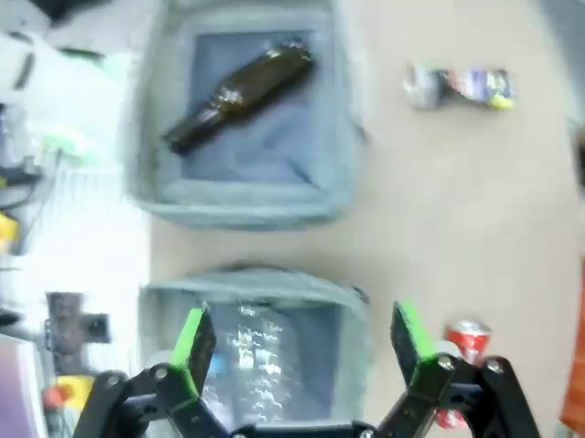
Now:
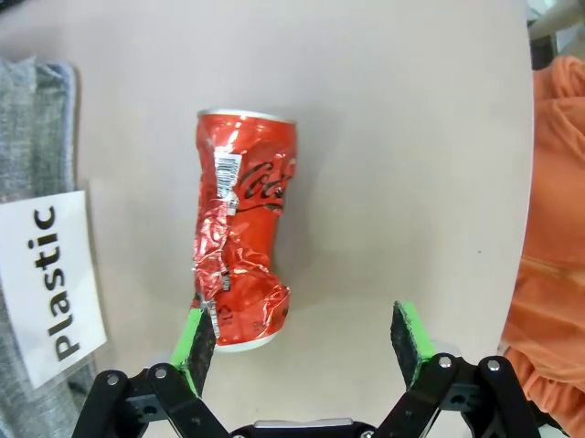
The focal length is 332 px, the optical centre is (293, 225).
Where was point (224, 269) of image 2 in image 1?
hidden
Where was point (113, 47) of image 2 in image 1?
[385, 276]
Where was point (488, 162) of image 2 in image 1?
[556, 318]
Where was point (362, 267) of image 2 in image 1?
hidden
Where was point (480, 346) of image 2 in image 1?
[550, 410]
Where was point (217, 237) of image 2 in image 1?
hidden
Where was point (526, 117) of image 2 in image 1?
[576, 288]
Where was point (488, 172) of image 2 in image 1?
[556, 323]
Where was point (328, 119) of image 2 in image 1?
[490, 313]
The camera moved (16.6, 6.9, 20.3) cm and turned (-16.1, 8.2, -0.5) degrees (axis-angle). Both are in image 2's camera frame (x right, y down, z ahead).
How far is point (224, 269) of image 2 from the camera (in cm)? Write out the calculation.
In image 1: hidden, so can't triangulate
Estimated depth: about 15.7 cm
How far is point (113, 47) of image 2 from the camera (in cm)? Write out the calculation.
In image 1: (385, 276)
Lens distortion: too large to triangulate
Estimated depth: about 17.0 cm
